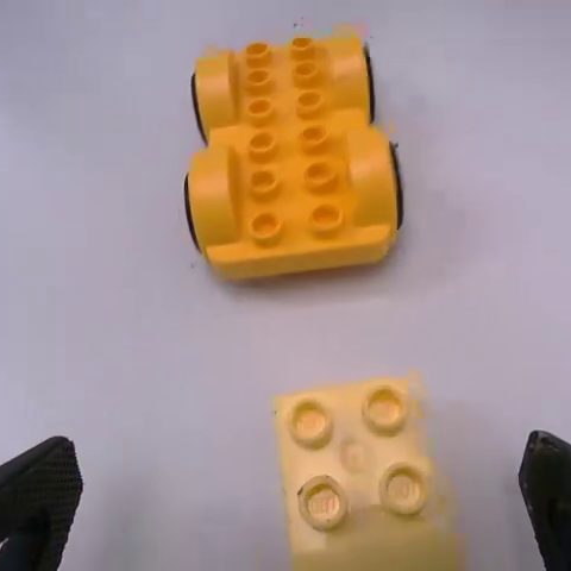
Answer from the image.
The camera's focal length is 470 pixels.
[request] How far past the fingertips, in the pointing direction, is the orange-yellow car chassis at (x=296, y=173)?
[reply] 0.067 m
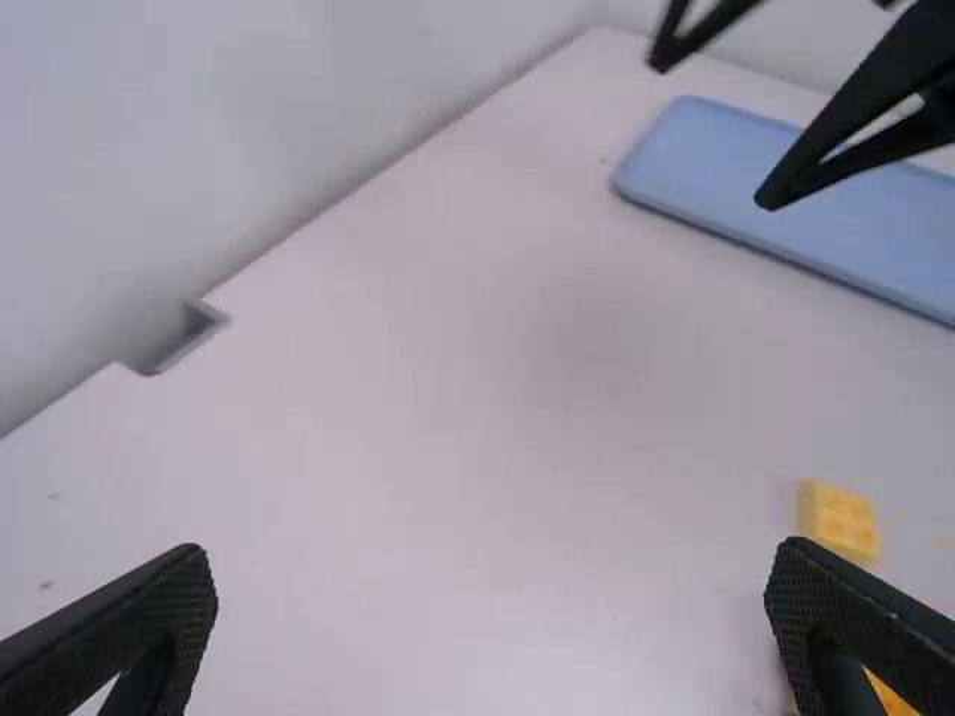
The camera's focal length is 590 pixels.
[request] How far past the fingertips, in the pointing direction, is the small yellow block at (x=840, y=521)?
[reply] 0.178 m
